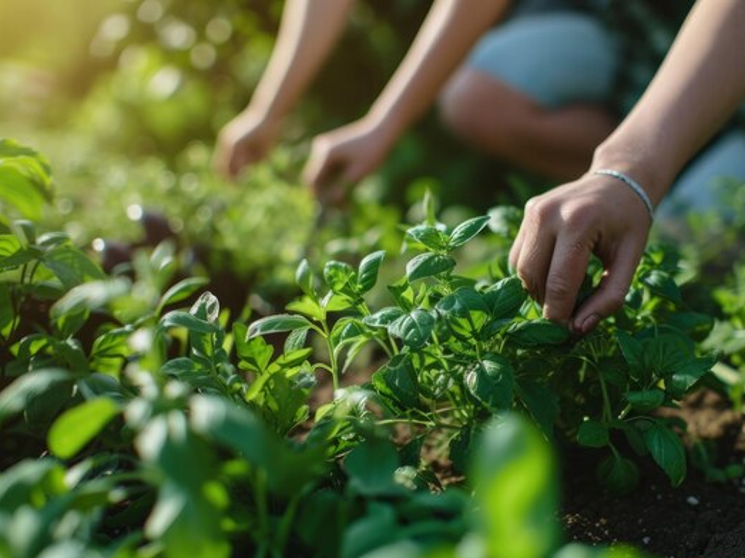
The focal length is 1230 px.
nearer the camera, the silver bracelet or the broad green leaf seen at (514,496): the broad green leaf
